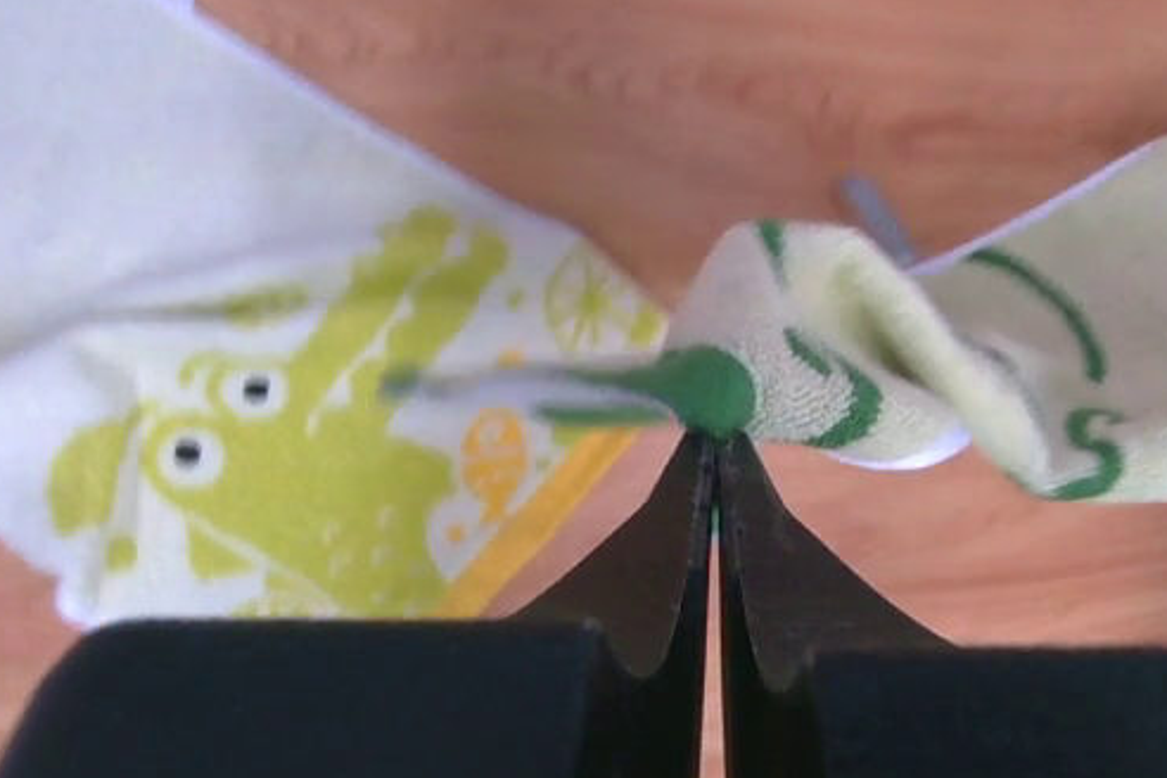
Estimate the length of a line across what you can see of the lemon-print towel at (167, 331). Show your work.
True span ~ 20.3 cm
Opposite edges: (27, 556), (316, 94)
Apparent span = sqrt((316 - 27)**2 + (556 - 94)**2) = 545 px
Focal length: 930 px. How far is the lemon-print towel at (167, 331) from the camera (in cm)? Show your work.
Depth = focal length * true span / apparent span = 930 * 20.3 / 545 = 34.6 cm
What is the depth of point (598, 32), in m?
0.39
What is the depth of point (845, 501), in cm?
46.5
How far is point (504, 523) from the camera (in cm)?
40.3
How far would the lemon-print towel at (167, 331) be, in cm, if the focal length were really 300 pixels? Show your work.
Depth = focal length * true span / apparent span = 300 * 20.3 / 545 = 11.2 cm
